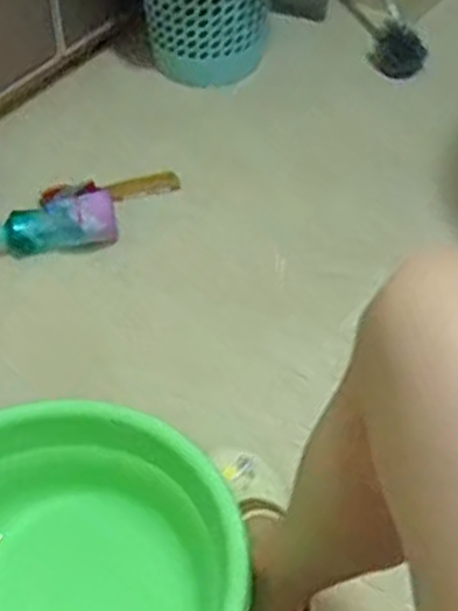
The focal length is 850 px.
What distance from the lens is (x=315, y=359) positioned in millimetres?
1054

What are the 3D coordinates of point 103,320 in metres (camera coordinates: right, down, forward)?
(-0.167, 0.019, 1.113)

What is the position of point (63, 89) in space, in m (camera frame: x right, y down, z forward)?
(-0.265, -0.345, 1.346)

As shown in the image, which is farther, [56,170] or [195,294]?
[56,170]

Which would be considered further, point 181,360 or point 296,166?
point 296,166

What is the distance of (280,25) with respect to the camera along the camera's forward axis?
1.495 m

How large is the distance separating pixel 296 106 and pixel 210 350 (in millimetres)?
507

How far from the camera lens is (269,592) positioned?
2.538 feet

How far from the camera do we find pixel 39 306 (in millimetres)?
1122

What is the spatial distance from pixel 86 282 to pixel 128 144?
0.325 m

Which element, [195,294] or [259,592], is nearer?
[259,592]

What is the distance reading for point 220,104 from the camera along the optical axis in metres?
1.399

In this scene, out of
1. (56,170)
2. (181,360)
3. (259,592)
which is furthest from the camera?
(56,170)

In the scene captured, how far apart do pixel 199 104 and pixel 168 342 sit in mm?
485

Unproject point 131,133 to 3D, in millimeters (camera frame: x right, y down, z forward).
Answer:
(-160, -279, 1377)

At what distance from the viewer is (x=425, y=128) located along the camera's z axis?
51.94 inches

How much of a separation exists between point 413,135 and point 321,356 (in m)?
0.452

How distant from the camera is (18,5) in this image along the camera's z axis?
129.9cm

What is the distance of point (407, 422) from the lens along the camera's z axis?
1.579ft

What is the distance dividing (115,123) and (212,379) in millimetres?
521

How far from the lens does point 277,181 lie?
1392mm

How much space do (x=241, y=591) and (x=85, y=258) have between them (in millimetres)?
554

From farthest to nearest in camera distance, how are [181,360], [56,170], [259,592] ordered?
[56,170]
[181,360]
[259,592]
